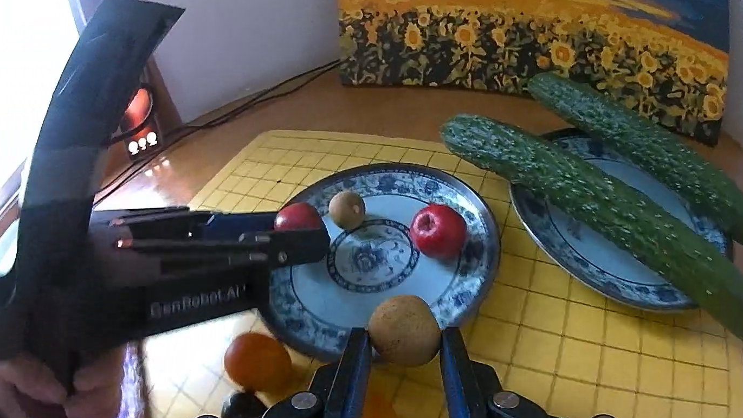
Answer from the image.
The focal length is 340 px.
Is it false that the red apple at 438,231 is closer to the camera than the tan round fruit at 405,331?
Yes.
Which has less clearance from the photo's top edge, the orange fruit at 257,362 or the red apple?
The red apple.
Which sideways nudge to the orange fruit at 257,362 is the risky one with the red apple nearby, left or right from the camera's view?
Right.
If the orange fruit at 257,362 slides right in the image, does the sideways gap between it and the red apple get smaller?
Yes.
Does the tan round fruit at 405,331 fall short of being as far from the camera as the red apple?
Yes.
